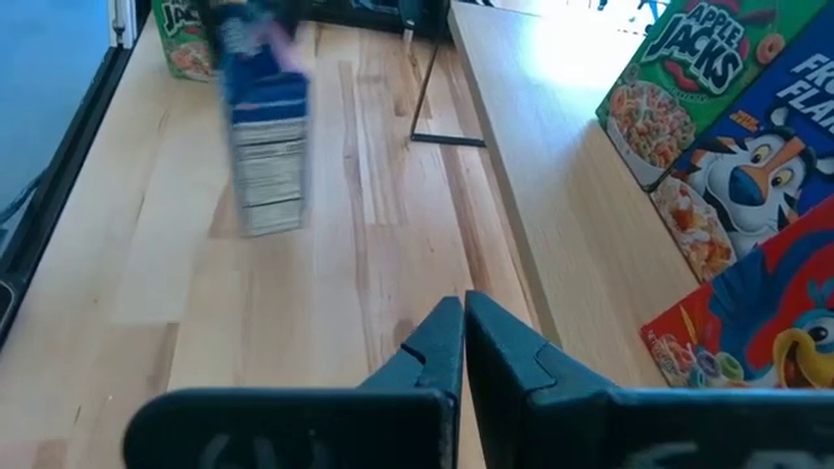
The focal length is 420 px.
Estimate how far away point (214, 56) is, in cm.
23.6
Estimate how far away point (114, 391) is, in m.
0.26
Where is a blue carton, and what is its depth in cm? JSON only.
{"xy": [265, 85], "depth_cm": 24.4}
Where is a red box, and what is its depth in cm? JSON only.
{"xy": [743, 336], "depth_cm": 15.0}
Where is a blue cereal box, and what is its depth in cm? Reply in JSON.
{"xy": [748, 180], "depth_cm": 18.4}
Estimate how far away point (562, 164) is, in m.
0.25
